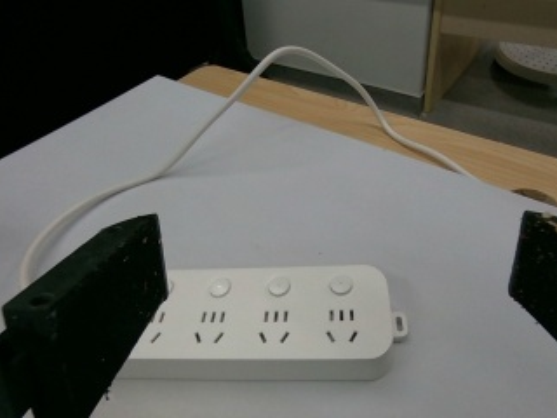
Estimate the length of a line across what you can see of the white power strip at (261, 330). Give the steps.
Physical span ≈ 7.2 cm
Edges: (261, 269), (261, 378)
Span in pixels = 378 - 269 = 109 px
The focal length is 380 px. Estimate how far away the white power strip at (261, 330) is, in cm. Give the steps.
Depth = focal length · physical span / span in pixels = 380 · 7.2 / 109 = 25.1 cm
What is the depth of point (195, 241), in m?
0.341
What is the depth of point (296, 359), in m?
0.222
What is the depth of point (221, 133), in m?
0.471
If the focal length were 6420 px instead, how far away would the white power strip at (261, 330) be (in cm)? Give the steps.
Depth = focal length · physical span / span in pixels = 6420 · 7.2 / 109 = 424.1 cm
